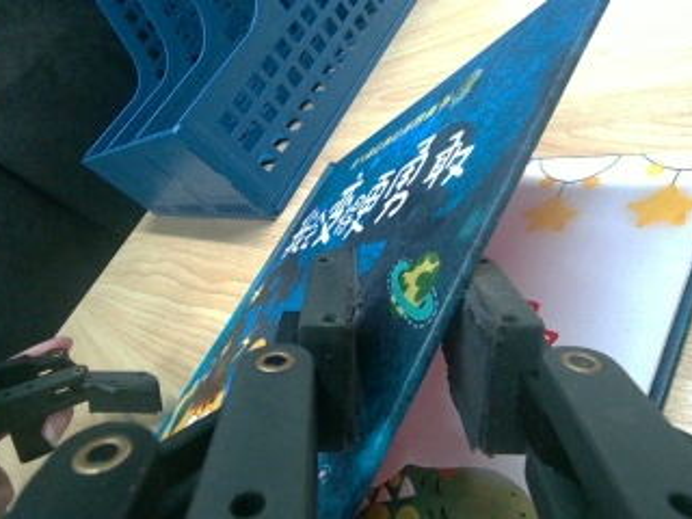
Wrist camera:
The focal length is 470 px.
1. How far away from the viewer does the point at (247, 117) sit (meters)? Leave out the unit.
0.313
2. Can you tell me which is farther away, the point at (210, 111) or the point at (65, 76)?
point at (65, 76)
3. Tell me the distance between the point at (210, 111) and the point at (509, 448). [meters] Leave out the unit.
0.274
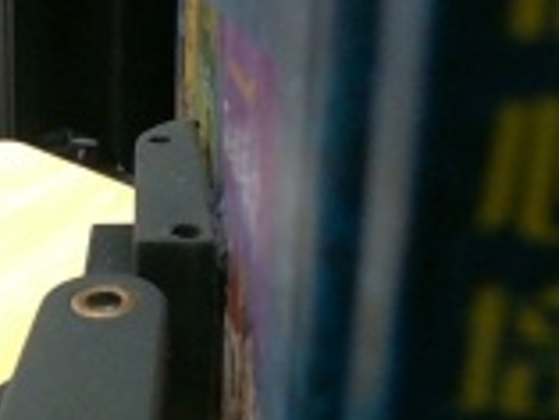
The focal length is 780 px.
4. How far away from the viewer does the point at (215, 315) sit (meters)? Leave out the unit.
0.094
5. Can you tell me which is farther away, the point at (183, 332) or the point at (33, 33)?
point at (33, 33)
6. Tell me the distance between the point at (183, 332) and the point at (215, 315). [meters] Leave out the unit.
0.005
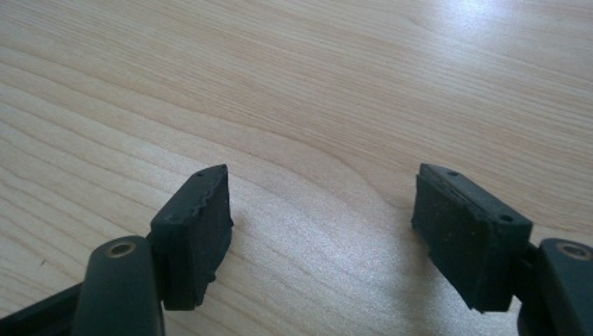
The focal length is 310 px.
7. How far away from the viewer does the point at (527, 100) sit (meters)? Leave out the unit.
0.134
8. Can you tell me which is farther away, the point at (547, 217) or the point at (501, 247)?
point at (547, 217)
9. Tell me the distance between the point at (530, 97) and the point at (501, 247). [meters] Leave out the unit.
0.107
